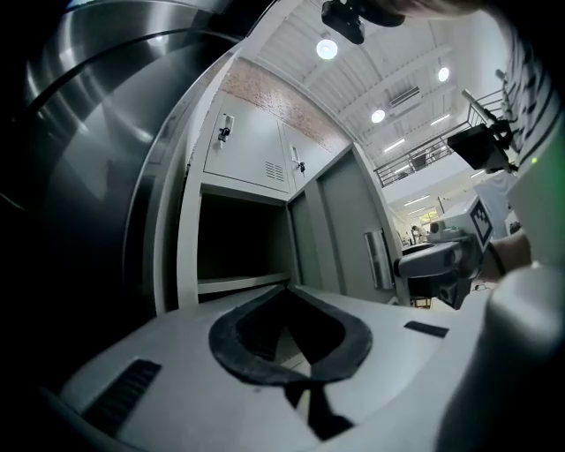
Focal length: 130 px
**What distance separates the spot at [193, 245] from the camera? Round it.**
21 cm from the camera.

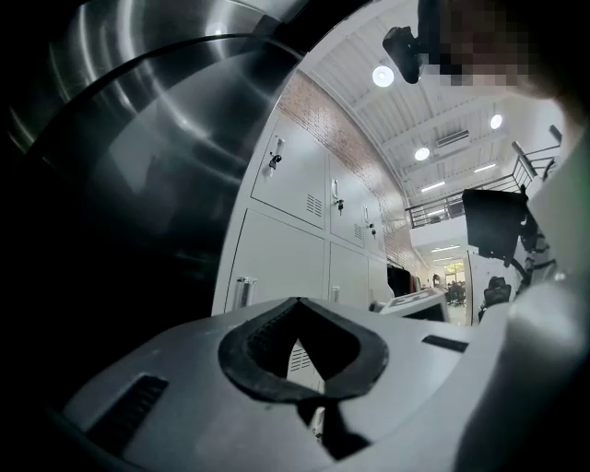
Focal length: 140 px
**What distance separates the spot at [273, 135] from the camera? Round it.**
40 cm from the camera.

